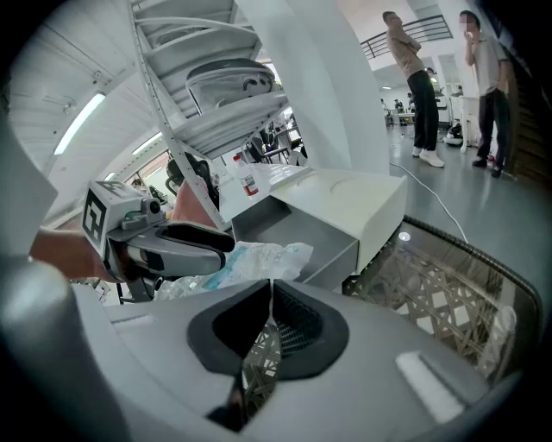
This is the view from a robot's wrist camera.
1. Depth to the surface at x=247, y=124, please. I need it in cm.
Around 78 cm.
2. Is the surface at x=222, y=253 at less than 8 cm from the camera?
no
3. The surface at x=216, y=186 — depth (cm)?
Roughly 168 cm.
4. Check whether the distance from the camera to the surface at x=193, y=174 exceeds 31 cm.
yes
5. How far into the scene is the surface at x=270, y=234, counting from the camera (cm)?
29 cm from the camera.
